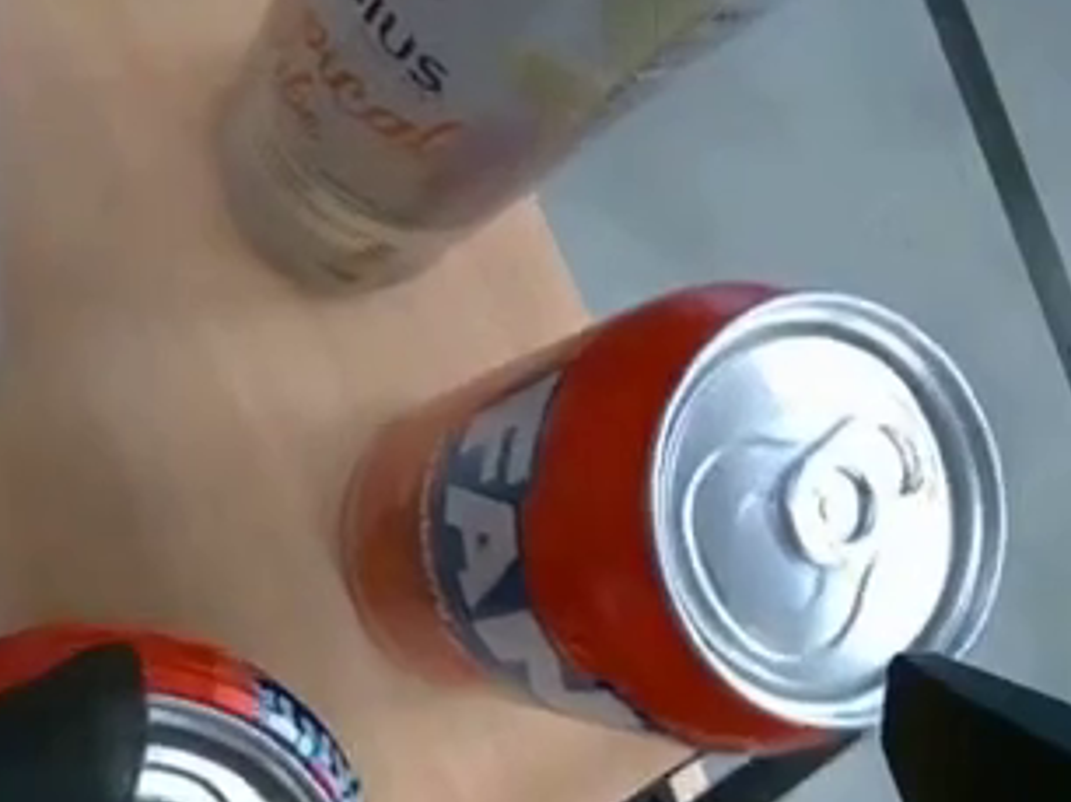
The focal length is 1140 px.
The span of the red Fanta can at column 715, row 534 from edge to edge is 58 mm.
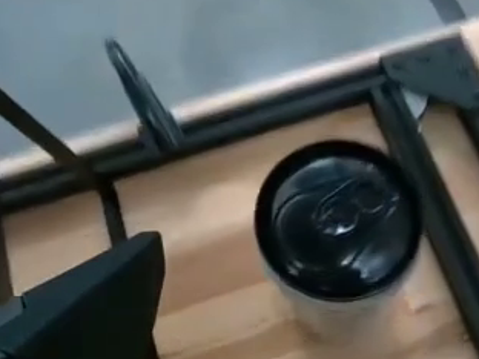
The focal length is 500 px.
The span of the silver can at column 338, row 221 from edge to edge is 54 mm.
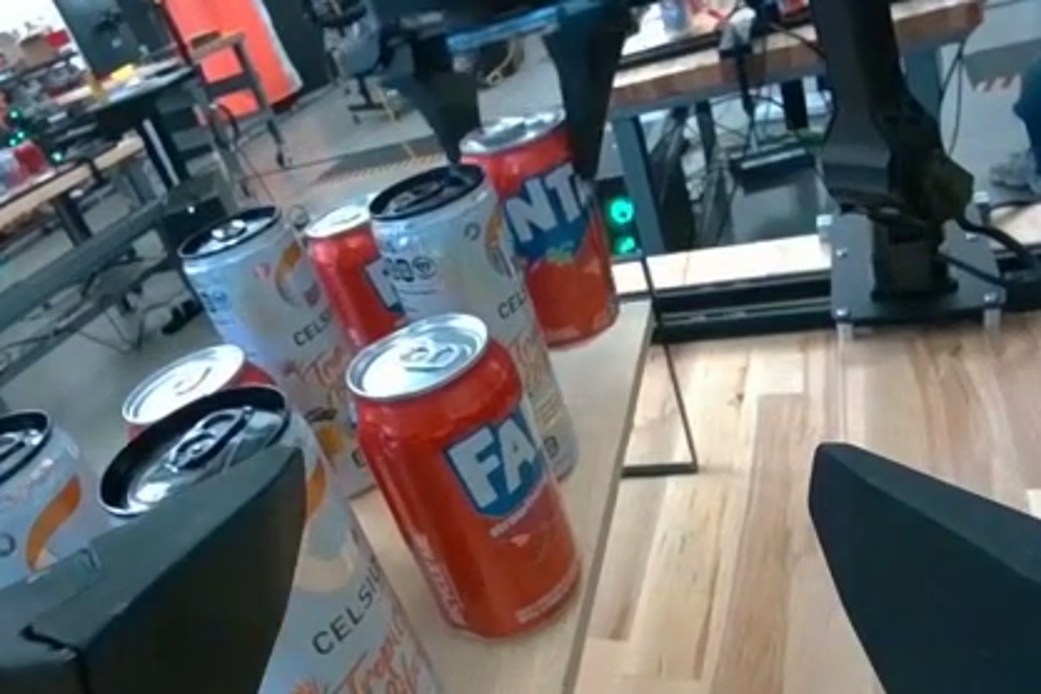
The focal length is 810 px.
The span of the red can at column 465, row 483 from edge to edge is 59 mm.
